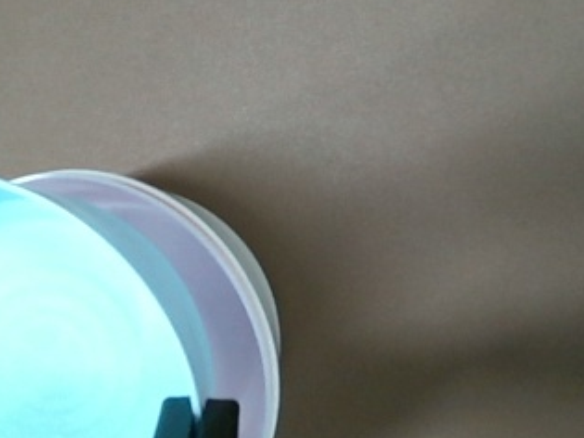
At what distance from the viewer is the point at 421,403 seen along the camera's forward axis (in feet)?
0.792

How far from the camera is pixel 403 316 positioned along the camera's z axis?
239 millimetres

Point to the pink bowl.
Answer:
[210,309]

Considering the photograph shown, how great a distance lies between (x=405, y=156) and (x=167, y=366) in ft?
0.330

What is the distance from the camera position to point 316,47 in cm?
23.5

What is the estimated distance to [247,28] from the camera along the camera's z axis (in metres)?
0.239

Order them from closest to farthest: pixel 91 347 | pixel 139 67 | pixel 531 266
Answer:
pixel 91 347, pixel 531 266, pixel 139 67

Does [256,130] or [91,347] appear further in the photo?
[256,130]

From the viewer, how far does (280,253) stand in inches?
9.70

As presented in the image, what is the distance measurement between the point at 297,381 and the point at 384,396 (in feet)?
0.098

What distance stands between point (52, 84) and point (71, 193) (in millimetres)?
45

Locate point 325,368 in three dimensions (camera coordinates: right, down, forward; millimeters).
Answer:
(11, 50, 248)

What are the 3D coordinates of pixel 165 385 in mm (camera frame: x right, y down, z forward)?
(-33, 43, 188)

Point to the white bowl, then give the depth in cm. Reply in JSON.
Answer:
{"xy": [245, 262], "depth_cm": 24.2}

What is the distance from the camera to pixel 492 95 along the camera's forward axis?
223 millimetres

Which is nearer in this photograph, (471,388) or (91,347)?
(91,347)

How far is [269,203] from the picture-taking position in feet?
0.804

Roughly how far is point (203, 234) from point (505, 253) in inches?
3.74

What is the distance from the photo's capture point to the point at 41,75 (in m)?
0.259
